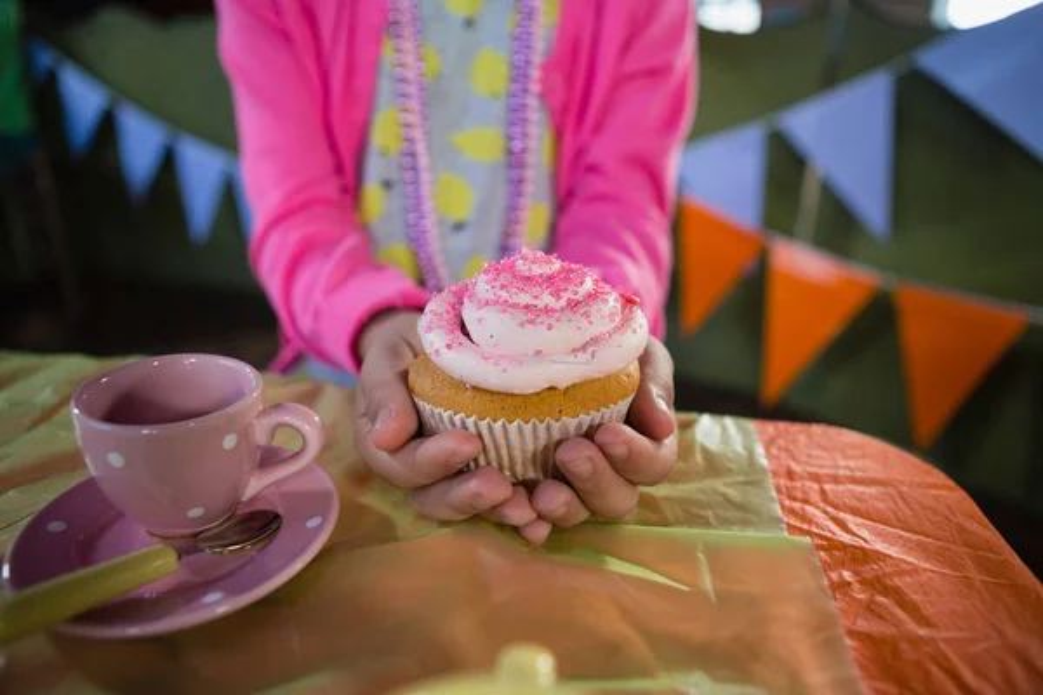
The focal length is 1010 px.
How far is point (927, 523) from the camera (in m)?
0.355
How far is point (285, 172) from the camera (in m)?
0.503
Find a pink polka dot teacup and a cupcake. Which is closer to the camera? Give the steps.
Pink polka dot teacup: pixel (185, 438), depth ≈ 29.8 cm
Cupcake: pixel (527, 360), depth ≈ 34.7 cm
Comparison: 29.8 < 34.7
Closer to the camera: pink polka dot teacup
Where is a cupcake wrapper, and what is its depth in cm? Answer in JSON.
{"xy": [520, 436], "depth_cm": 35.7}
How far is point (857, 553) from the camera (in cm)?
33.8
